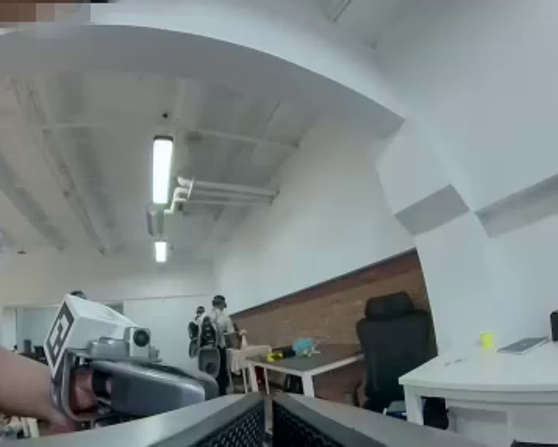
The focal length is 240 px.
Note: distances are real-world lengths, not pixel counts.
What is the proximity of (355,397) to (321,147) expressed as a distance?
226.6 cm

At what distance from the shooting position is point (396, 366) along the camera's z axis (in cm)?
126.9

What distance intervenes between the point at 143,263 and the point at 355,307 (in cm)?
483.6

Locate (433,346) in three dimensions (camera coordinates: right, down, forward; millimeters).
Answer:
(1057, 771, 1272)

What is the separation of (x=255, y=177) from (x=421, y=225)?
2.439 metres

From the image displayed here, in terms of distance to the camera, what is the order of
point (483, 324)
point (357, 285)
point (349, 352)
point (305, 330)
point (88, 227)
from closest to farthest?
point (483, 324) < point (349, 352) < point (357, 285) < point (305, 330) < point (88, 227)

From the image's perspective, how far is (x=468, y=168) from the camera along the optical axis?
3.850 ft

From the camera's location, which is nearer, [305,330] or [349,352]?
[349,352]

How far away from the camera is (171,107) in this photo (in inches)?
92.24

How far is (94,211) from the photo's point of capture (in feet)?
11.722

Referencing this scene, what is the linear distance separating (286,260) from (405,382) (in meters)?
2.201

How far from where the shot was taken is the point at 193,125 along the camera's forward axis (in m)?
2.591

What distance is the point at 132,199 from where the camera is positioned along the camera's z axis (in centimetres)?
355.2

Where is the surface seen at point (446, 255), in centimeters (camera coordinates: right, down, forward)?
(98.1, 14.8, 121.7)

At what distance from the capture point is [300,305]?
277.5 centimetres

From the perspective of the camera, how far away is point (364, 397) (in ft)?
4.473

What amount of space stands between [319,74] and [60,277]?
603.2cm

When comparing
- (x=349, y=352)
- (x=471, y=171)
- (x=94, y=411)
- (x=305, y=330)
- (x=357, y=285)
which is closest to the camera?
(x=94, y=411)

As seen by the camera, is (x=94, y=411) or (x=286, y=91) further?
(x=286, y=91)

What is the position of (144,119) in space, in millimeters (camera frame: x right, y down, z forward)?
(-1458, -1211, 2391)

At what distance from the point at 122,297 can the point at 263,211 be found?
3.740 meters

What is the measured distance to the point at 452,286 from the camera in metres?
1.151

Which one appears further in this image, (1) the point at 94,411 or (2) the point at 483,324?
(2) the point at 483,324
